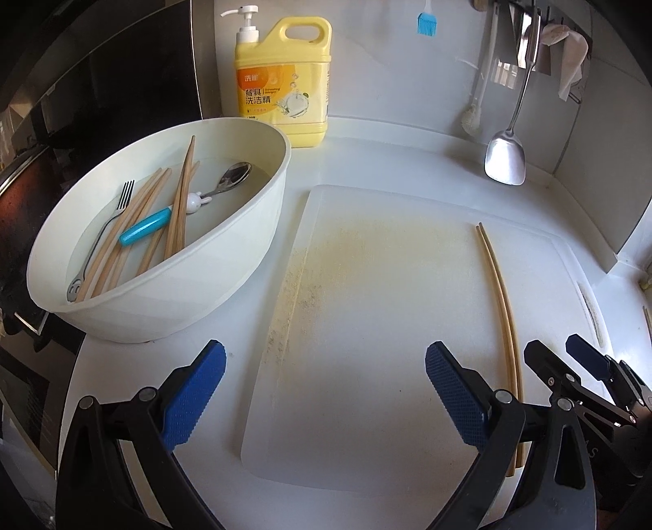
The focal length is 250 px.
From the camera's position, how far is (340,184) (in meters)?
0.291

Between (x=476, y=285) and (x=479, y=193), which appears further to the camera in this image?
(x=479, y=193)

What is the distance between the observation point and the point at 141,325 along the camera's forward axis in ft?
0.391

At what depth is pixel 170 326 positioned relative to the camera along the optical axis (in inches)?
5.49

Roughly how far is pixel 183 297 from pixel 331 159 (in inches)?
11.47

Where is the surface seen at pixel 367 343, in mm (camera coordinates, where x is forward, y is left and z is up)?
(155, -27, -45)

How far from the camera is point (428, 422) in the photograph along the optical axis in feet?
0.396

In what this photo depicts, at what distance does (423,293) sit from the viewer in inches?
7.09

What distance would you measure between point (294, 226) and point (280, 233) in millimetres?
16

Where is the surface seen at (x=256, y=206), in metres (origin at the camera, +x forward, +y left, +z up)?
(0.136, 0.040, 0.038)

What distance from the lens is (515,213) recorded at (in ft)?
0.948

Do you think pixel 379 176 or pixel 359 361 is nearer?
pixel 359 361

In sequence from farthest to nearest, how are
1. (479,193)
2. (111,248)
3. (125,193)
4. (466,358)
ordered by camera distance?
(479,193), (125,193), (111,248), (466,358)

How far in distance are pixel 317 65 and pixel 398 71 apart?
6.06 inches

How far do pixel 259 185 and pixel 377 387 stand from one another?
0.715 feet

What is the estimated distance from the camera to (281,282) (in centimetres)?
19.1

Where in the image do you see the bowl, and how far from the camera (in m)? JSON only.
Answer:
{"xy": [227, 281], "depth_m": 0.153}

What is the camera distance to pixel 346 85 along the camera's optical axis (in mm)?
337
